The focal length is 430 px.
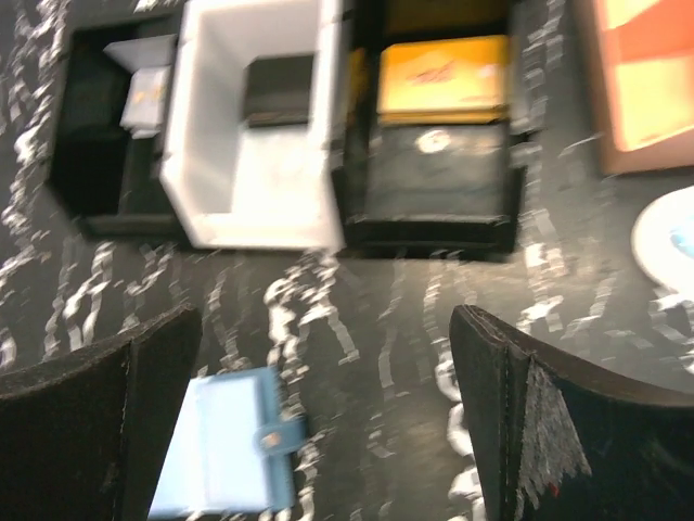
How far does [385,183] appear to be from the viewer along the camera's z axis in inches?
13.17

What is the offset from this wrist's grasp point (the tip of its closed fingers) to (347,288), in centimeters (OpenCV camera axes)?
(0.8, 0.2, 18.4)

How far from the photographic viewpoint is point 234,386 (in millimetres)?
337

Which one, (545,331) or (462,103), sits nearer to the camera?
(545,331)

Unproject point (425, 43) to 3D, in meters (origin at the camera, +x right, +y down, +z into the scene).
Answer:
(0.060, -0.169, 0.325)

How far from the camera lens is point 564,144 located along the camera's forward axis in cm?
30.5

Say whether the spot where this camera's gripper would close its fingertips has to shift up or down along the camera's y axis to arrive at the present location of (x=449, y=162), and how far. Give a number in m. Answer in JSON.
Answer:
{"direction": "up", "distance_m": 0.094}

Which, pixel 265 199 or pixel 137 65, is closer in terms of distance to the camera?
pixel 265 199

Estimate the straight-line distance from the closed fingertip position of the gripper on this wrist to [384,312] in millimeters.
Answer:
178

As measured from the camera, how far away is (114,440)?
0.295ft

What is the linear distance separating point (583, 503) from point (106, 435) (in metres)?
0.092

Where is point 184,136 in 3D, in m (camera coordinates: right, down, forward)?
(-0.119, -0.094, 0.311)

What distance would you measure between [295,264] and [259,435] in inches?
5.19

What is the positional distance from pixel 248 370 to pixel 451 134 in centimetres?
24.4

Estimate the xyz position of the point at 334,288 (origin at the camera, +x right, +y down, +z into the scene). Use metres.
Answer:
(-0.010, 0.018, 0.336)

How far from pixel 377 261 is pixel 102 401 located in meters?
0.257

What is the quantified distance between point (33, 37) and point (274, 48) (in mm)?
332

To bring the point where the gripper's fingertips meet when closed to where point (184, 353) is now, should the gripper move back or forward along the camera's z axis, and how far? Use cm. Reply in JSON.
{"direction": "back", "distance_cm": 1.8}

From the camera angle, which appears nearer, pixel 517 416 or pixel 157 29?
pixel 517 416

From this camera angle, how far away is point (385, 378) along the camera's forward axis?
0.315 meters

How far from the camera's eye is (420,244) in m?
0.294

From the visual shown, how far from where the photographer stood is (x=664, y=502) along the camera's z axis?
0.058m

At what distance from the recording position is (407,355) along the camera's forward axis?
31.3cm

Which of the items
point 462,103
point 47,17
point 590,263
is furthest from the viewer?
point 47,17

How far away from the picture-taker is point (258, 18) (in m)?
0.321

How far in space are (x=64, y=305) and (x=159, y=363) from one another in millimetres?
372

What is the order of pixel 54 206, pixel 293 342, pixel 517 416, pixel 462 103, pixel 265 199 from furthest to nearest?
pixel 54 206, pixel 265 199, pixel 293 342, pixel 462 103, pixel 517 416
